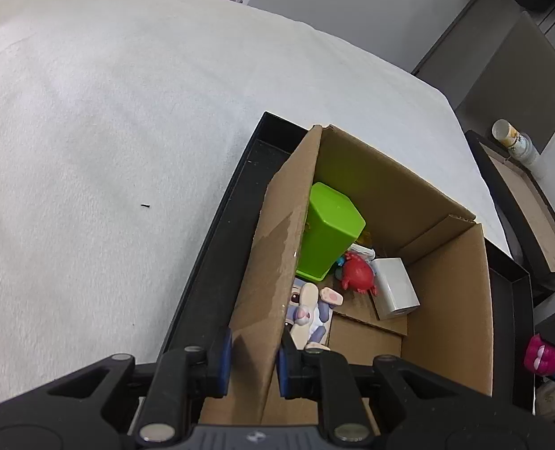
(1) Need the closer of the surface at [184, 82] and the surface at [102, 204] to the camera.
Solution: It looks like the surface at [102, 204] is nearer.
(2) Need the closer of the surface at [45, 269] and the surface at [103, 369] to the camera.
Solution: It looks like the surface at [103, 369] is nearer.
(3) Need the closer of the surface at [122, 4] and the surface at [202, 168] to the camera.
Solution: It looks like the surface at [202, 168] is nearer.
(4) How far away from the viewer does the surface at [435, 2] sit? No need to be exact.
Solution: Looks like 1122 millimeters.
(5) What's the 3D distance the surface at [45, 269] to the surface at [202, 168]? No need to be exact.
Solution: About 144 millimeters.
